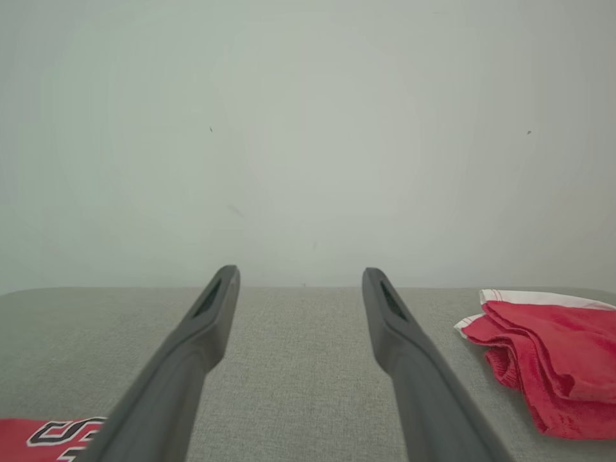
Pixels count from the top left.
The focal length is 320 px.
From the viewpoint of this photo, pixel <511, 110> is 54.2 centimetres away.
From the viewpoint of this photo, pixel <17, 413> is 26.1 centimetres away.
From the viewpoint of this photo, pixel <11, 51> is 64.3 centimetres away.
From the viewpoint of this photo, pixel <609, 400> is 19.0 centimetres away.
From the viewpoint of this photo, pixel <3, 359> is 34.9 centimetres away.
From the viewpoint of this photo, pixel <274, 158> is 62.9 centimetres away.
